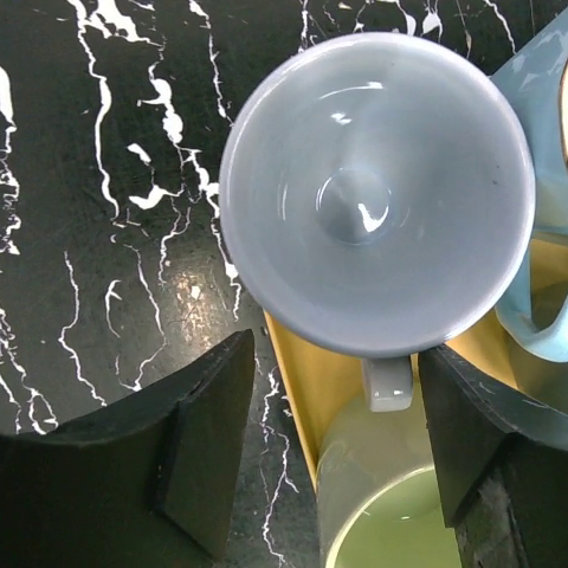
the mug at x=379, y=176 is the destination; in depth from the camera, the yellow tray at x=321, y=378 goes closer
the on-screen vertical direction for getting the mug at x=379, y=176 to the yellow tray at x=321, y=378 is down
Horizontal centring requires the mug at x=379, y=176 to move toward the left.
